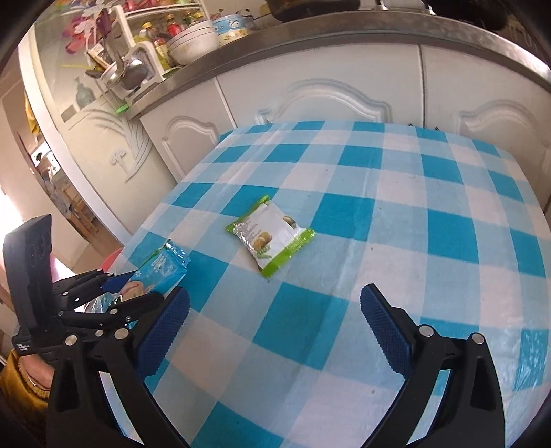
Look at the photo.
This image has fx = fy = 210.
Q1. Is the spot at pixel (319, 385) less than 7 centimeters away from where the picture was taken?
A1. no

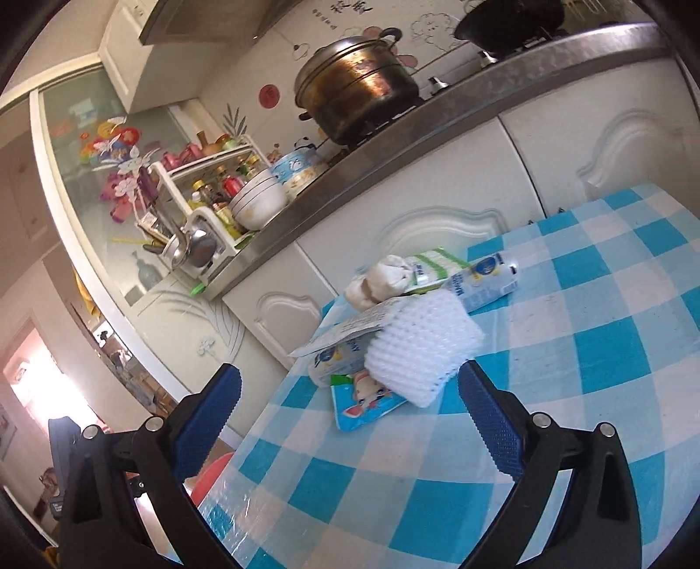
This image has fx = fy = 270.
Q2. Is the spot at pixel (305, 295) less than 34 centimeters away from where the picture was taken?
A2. no

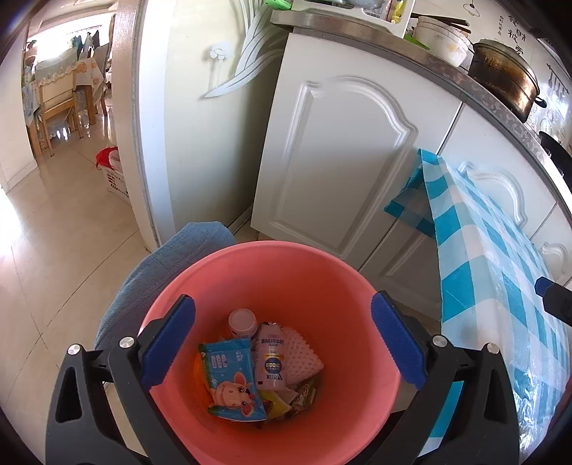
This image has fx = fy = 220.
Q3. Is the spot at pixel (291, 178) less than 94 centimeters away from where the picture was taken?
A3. yes

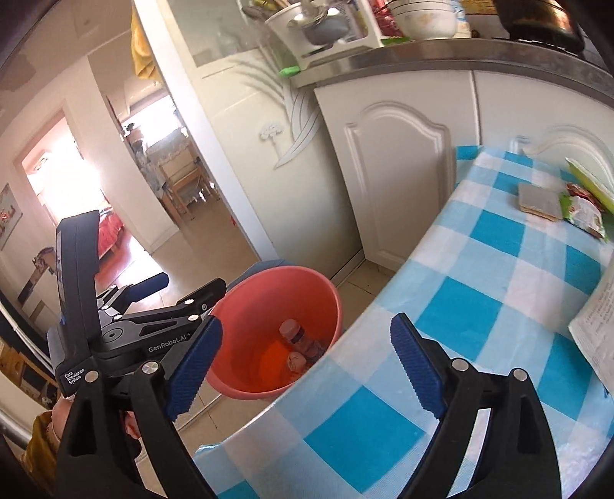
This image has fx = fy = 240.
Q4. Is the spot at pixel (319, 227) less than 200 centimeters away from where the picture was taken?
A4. yes

